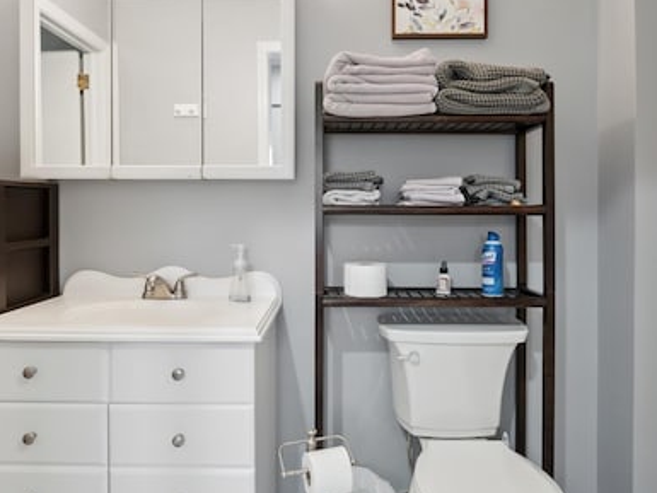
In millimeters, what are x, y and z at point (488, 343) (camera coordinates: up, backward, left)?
(-306, -1798, -508)

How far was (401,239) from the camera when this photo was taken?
2.06 metres

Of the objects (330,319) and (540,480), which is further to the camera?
(330,319)

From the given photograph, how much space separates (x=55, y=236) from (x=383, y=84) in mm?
1313

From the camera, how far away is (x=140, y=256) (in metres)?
2.09

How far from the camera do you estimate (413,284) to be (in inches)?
81.2

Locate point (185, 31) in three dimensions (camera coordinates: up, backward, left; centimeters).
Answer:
(75, -193, 50)

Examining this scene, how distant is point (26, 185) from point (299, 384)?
118 cm

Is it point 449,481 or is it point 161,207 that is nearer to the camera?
point 449,481

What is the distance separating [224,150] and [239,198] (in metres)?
0.20

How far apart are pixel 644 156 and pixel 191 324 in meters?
1.49

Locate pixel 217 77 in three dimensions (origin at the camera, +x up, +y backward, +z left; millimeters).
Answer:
(589, -1923, 386)

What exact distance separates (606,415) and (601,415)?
5 cm

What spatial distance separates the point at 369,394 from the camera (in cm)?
210

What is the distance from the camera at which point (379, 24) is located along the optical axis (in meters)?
2.01

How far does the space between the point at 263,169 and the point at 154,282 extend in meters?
0.57

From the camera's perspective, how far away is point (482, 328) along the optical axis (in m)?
1.83

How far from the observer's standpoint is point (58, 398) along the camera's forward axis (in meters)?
1.54

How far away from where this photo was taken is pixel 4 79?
6.79 ft

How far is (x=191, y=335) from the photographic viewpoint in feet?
4.93

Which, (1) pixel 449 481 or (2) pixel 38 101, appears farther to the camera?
(2) pixel 38 101
